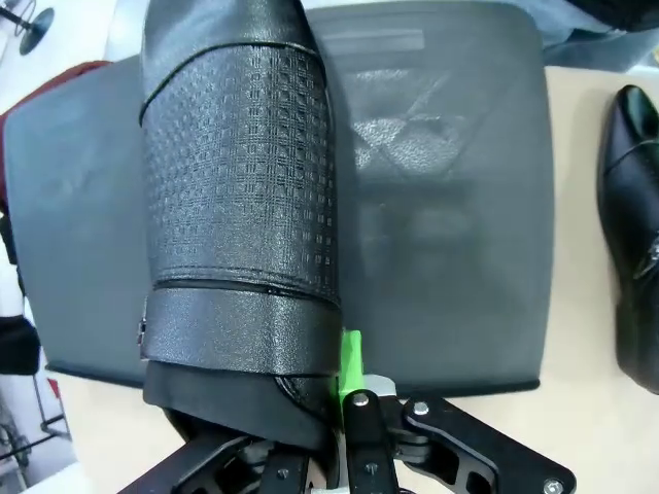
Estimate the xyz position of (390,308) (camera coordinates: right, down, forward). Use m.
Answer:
(0.036, 0.034, 0.224)

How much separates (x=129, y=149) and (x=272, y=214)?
0.595ft

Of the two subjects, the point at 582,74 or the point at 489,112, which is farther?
the point at 582,74

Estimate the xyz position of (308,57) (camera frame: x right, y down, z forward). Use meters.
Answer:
(-0.008, -0.067, 0.116)

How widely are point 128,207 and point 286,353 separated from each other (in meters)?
0.20

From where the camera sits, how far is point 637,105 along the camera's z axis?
233mm

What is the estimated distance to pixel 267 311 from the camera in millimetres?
97

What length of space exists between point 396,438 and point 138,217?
8.57 inches

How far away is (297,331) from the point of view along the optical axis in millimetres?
100

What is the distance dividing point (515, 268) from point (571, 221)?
12.3 cm

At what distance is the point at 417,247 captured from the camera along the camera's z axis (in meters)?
0.21

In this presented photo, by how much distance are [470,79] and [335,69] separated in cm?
7.8

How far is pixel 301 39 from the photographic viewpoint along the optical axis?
0.11m

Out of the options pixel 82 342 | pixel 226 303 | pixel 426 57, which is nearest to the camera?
pixel 226 303

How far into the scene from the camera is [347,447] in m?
0.09

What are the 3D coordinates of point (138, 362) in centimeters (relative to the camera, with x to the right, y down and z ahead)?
(-15.2, 8.6, 25.6)

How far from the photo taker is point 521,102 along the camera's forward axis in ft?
0.61

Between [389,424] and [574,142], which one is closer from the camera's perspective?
[389,424]

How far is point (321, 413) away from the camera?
100 mm

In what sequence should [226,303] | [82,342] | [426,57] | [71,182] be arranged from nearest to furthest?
1. [226,303]
2. [426,57]
3. [71,182]
4. [82,342]

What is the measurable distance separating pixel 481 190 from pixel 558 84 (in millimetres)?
186

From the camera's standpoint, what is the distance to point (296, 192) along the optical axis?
10.8 cm
